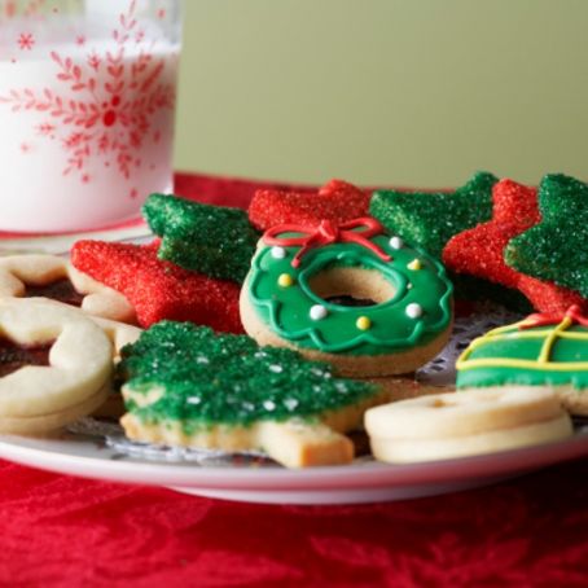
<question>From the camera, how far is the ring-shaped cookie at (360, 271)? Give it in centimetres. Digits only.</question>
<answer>62.3</answer>
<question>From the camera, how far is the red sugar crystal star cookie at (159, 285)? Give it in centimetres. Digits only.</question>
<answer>61.6</answer>
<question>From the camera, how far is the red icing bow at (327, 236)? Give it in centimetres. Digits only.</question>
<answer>62.7</answer>
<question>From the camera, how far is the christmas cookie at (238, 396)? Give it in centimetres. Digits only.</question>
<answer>51.8</answer>
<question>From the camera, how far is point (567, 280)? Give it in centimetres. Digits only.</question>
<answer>59.9</answer>
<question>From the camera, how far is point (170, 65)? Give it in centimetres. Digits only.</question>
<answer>77.5</answer>
